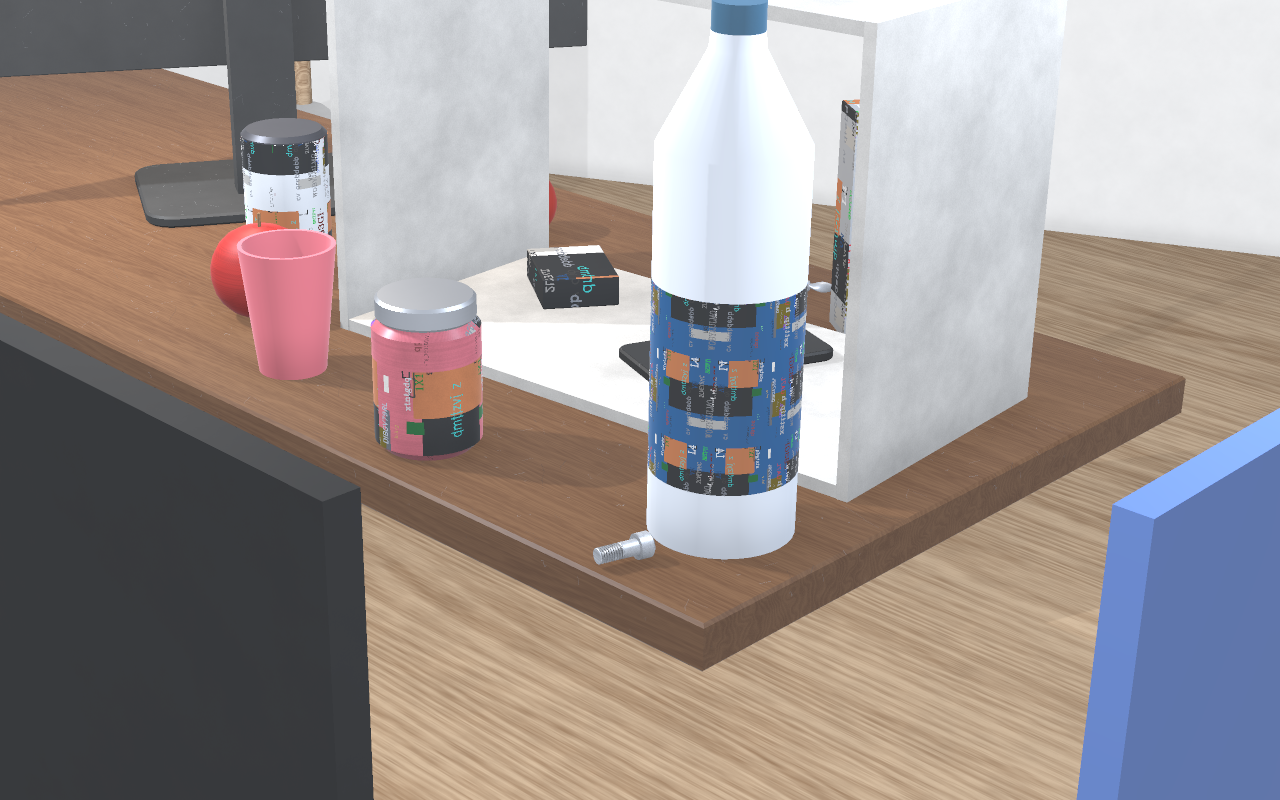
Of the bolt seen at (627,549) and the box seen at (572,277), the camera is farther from the box.
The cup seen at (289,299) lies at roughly 1.33 m from the camera.
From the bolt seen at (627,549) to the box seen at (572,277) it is 0.40 m.
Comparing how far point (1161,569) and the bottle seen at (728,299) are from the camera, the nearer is point (1161,569).
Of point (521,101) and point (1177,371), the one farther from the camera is point (1177,371).
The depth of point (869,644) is 2.34 m.
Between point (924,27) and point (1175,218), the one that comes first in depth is point (924,27).
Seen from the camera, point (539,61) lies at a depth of 1.54 m.
